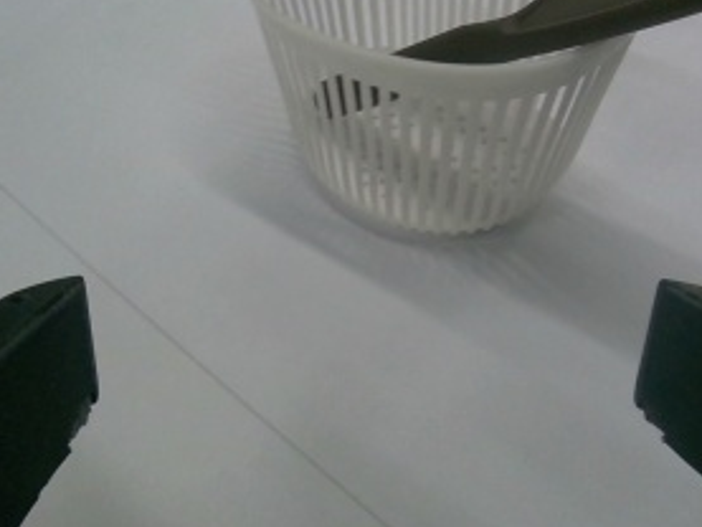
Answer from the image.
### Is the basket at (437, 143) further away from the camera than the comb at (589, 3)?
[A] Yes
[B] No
A

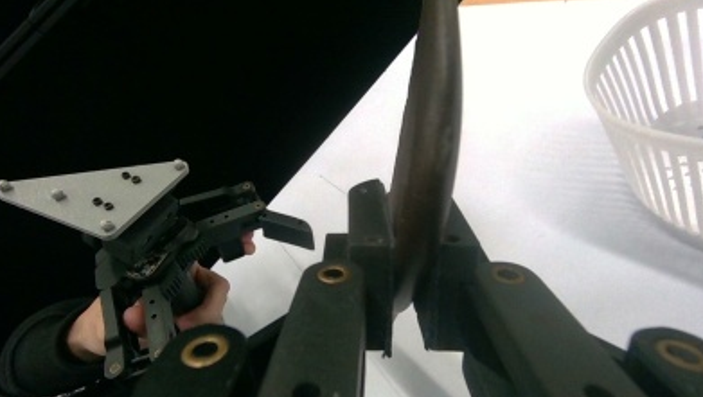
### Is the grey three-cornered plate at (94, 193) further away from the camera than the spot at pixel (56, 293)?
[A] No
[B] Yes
A

